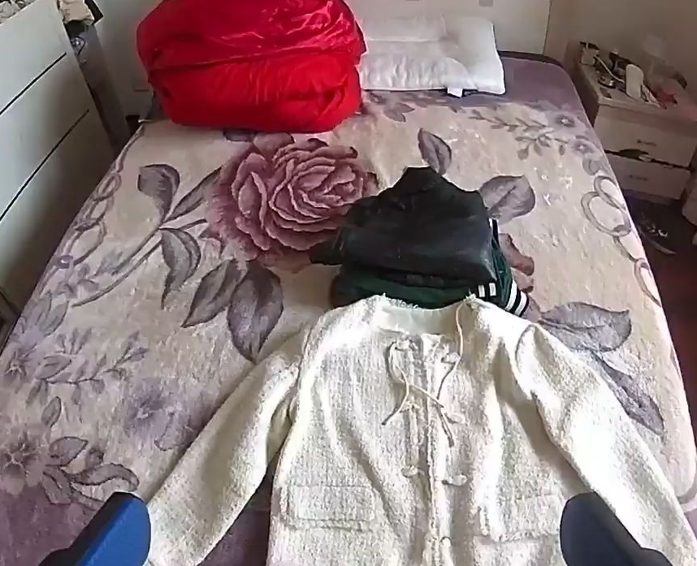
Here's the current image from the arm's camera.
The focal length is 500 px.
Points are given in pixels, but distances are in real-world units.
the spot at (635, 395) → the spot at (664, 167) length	142.8 centimeters.
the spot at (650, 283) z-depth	93.6 centimeters.
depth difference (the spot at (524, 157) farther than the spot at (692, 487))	57.0 centimeters.
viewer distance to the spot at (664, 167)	175.4 centimeters.
